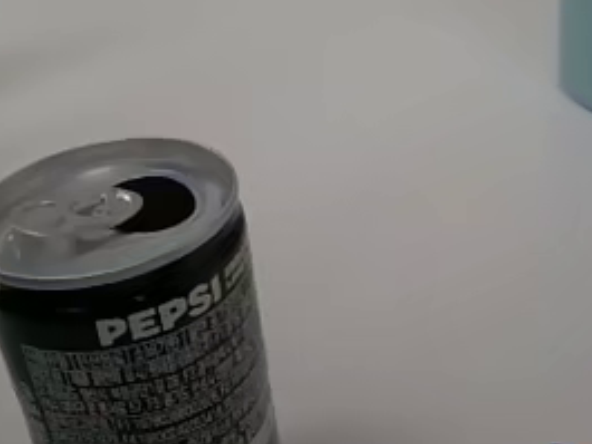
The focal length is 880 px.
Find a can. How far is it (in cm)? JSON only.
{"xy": [128, 324], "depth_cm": 14.7}
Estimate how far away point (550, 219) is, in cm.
32.4
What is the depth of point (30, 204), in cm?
17.0
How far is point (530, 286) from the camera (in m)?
0.29
